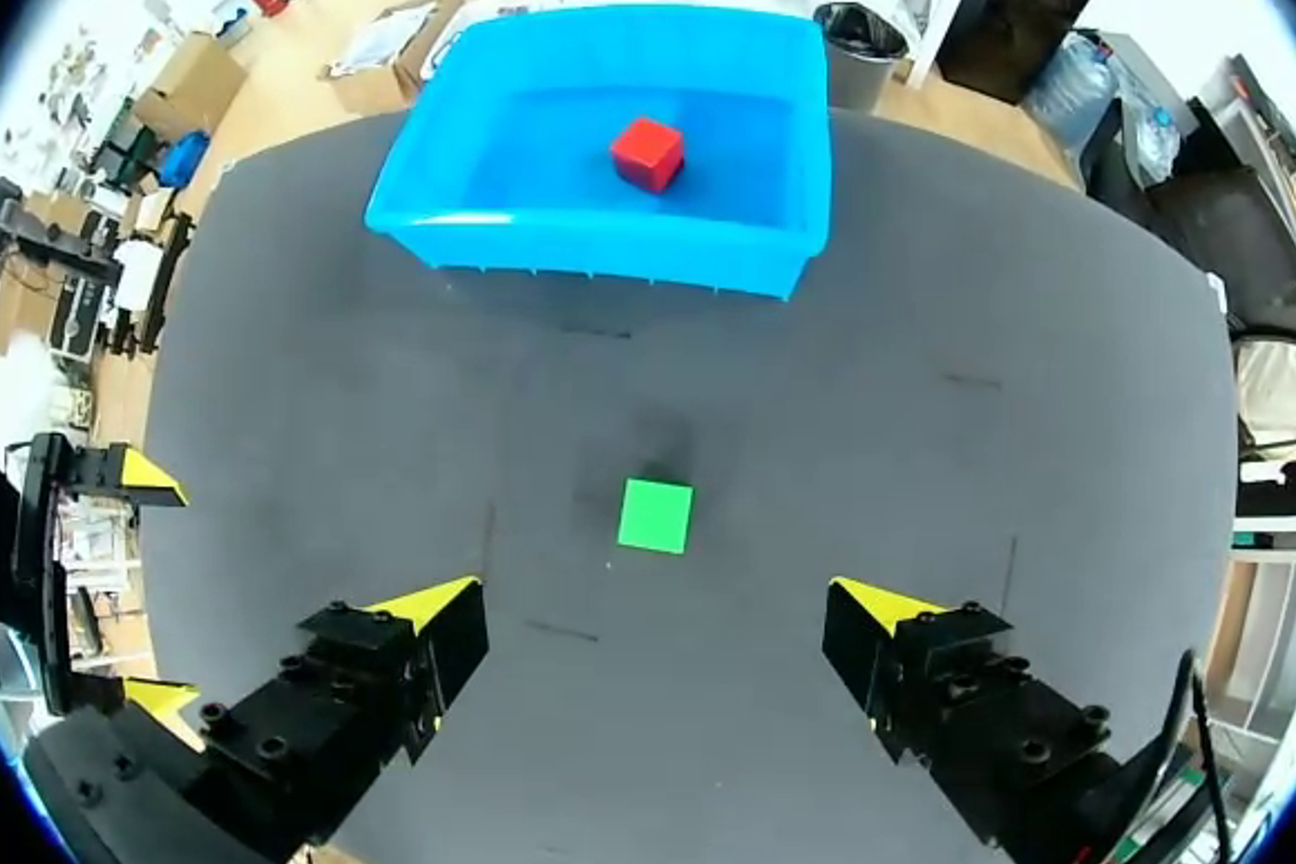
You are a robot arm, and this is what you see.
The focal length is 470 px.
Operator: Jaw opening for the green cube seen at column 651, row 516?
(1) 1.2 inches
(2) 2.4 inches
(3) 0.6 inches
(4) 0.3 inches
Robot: 1
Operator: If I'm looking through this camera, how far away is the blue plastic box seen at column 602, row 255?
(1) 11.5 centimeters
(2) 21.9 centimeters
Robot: 2
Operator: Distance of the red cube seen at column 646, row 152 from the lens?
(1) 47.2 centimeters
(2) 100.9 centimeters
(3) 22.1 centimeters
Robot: 3
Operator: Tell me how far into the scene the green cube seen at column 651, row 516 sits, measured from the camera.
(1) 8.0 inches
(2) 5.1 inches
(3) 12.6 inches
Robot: 1
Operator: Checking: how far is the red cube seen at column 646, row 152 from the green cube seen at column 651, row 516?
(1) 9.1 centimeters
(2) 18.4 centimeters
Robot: 2
